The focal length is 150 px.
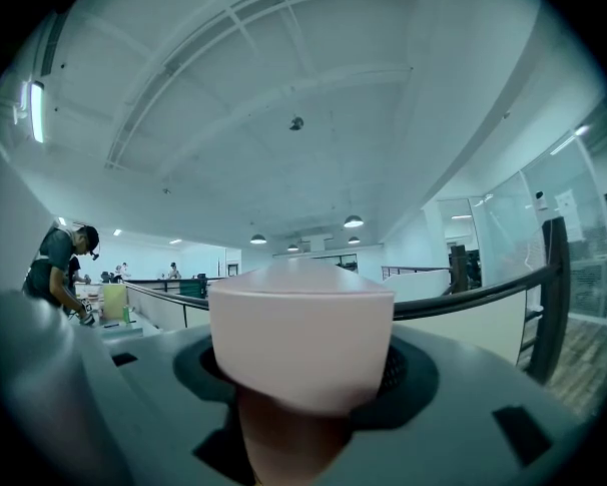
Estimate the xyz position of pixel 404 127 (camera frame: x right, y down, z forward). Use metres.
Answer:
(1.675, -1.938, 1.876)

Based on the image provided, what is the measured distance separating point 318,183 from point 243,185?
2.070 meters

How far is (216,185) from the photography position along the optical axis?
3.795 meters

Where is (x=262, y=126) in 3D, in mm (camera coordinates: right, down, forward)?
(-713, -2023, 2214)

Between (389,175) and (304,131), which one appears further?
(389,175)

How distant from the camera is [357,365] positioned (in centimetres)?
5.9

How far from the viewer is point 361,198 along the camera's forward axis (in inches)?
186.89

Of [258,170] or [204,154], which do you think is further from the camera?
[258,170]

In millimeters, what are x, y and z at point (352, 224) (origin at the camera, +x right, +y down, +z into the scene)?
(1252, -467, 3770)

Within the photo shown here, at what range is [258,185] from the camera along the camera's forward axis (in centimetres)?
400.1

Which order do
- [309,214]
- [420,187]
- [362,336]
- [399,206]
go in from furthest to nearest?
[309,214]
[399,206]
[420,187]
[362,336]

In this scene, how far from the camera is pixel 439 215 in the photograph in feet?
7.798

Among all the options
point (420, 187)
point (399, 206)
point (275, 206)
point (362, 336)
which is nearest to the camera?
point (362, 336)

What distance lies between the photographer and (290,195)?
4578mm

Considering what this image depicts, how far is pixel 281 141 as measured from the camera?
2.608 m

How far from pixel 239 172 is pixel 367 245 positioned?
584.5 centimetres

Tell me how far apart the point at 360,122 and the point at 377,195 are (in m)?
2.825

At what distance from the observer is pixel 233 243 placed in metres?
5.994

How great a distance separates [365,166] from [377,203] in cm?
207.5

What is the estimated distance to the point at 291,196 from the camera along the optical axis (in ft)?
15.231

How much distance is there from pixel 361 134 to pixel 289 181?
213.1 cm

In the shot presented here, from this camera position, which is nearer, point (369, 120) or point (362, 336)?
point (362, 336)

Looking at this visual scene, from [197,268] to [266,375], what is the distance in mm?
7707
